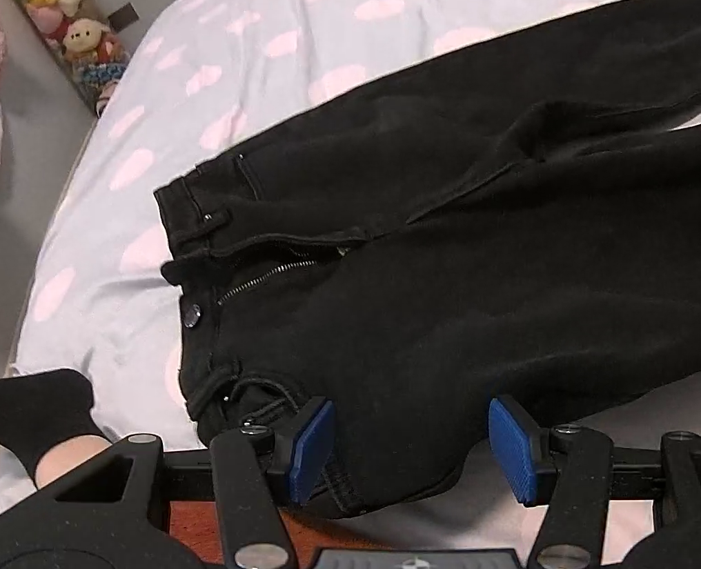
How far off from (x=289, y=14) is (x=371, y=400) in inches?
25.61

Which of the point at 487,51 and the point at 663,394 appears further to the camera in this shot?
the point at 487,51

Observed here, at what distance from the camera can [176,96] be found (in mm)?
672

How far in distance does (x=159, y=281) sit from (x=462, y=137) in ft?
0.942

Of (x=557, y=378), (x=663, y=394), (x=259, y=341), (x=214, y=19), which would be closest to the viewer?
(x=557, y=378)

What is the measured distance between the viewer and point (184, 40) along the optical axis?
2.703 feet

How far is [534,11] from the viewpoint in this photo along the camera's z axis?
0.495 metres

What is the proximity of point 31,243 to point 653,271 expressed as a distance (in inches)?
66.89

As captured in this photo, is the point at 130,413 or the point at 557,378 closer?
the point at 557,378

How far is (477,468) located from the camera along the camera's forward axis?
25.7 centimetres

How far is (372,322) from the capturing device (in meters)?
0.302

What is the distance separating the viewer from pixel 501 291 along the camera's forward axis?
0.932 ft

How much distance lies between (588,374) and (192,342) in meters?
0.261

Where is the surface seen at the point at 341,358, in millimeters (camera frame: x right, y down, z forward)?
(-5, 41, 285)

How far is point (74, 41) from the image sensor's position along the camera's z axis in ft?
5.446

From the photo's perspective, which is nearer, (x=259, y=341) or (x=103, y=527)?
(x=103, y=527)

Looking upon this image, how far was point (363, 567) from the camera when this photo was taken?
63mm

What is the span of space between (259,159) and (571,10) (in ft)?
1.250

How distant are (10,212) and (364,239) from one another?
152.5cm

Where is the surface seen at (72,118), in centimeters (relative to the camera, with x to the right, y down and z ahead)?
(-113.7, -65.4, 178.3)

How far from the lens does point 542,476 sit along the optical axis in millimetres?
92

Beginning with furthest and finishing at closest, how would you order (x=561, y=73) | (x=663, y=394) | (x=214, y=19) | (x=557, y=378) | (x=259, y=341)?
(x=214, y=19)
(x=561, y=73)
(x=259, y=341)
(x=663, y=394)
(x=557, y=378)

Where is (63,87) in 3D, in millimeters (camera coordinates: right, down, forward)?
(-1189, -785, 1756)
